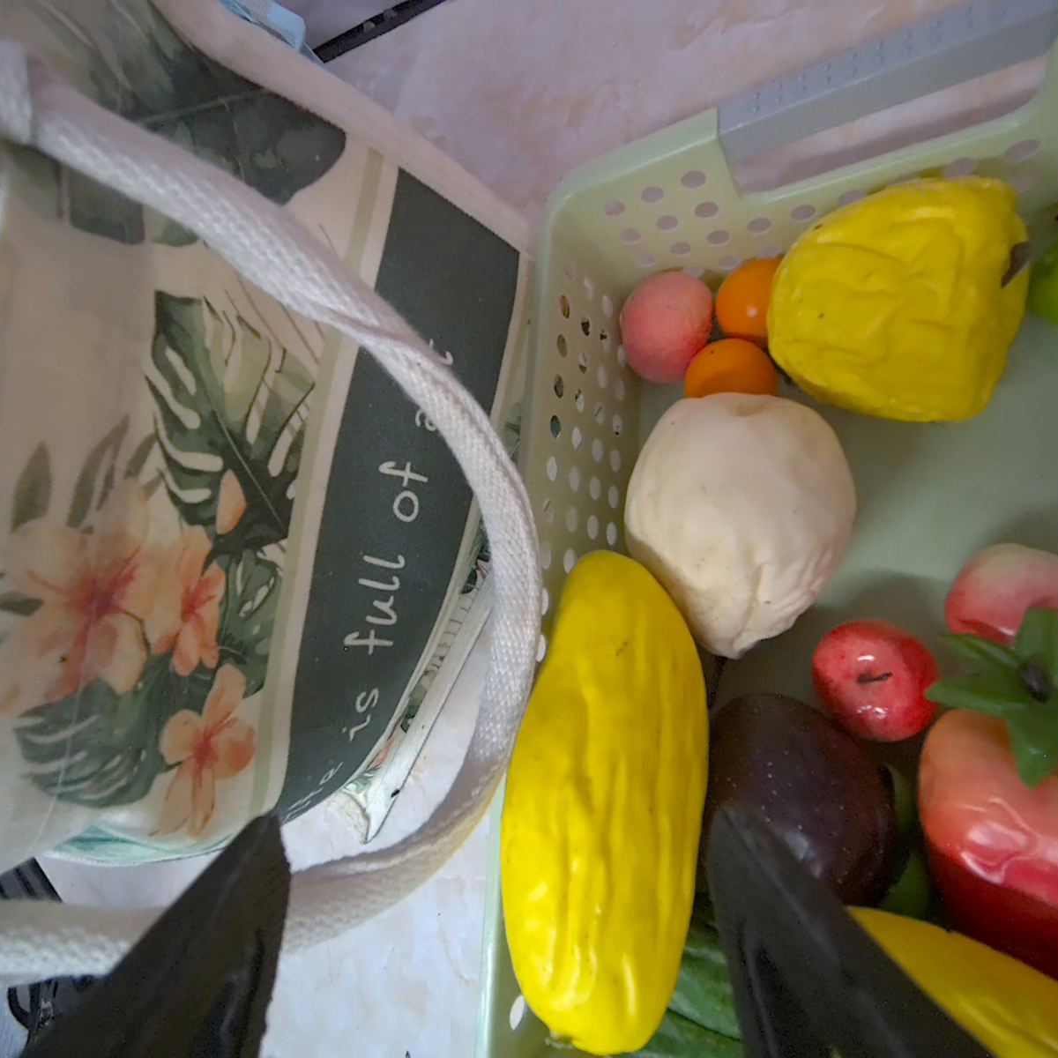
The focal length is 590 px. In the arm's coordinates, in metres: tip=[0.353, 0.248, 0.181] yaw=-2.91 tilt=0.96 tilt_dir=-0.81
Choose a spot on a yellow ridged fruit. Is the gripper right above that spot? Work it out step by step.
Yellow ridged fruit: pixel (599, 778)
Going straight down, the gripper lands at: (669, 787)
Gap right in the image ~ -0.013 m
Gap up in the image ~ 0.002 m
Image right, in the arm's axes = (cos(yaw), sin(yaw)) = (cos(-2.91), sin(-2.91)) = (-0.973, -0.230)
Image up, in the arm's axes = (-sin(yaw), cos(yaw)) = (0.230, -0.973)
Move = gap right * image right + gap up * image up = -0.013 * (-0.973, -0.230) + 0.002 * (0.230, -0.973) = (0.013, 0.001) m
New position = tip + move = (0.353, 0.248) + (0.013, 0.001) = (0.366, 0.249) m
Distance to move = sqrt(0.013**2 + 0.001**2) = 0.013 m
Lined up (within 0.02 m)? 0.013 < 0.02, so yes
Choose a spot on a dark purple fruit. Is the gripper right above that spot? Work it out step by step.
Dark purple fruit: pixel (801, 787)
Going straight down, the gripper lands at: (669, 787)
Gap right in the image ~ 0.028 m
Gap up in the image ~ 0.000 m
Image right, in the arm's axes = (cos(yaw), sin(yaw)) = (cos(-2.91), sin(-2.91)) = (-0.973, -0.230)
Image up, in the arm's axes = (-sin(yaw), cos(yaw)) = (0.230, -0.973)
Move = gap right * image right + gap up * image up = 0.028 * (-0.973, -0.230) + 0.000 * (0.230, -0.973) = (-0.027, -0.006) m
New position = tip + move = (0.353, 0.248) + (-0.027, -0.006) = (0.326, 0.242) m
Distance to move = sqrt((-0.027)**2 + (-0.006)**2) = 0.028 m
Lined up (within 0.02 m)? 0.028 >= 0.02, so no
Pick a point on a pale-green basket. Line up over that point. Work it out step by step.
Pale-green basket: pixel (590, 274)
Going straight down, the gripper lands at: (669, 787)
Gap right in the image ~ -0.021 m
Gap up in the image ~ 0.175 m
Image right, in the arm's axes = (cos(yaw), sin(yaw)) = (cos(-2.91), sin(-2.91)) = (-0.973, -0.230)
Image up, in the arm's axes = (-sin(yaw), cos(yaw)) = (0.230, -0.973)
Move = gap right * image right + gap up * image up = -0.021 * (-0.973, -0.230) + 0.175 * (0.230, -0.973) = (0.061, -0.165) m
New position = tip + move = (0.353, 0.248) + (0.061, -0.165) = (0.414, 0.083) m
Distance to move = sqrt(0.061**2 + (-0.165)**2) = 0.176 m
Lined up already (within 0.02 m)? 0.176 >= 0.02, so no
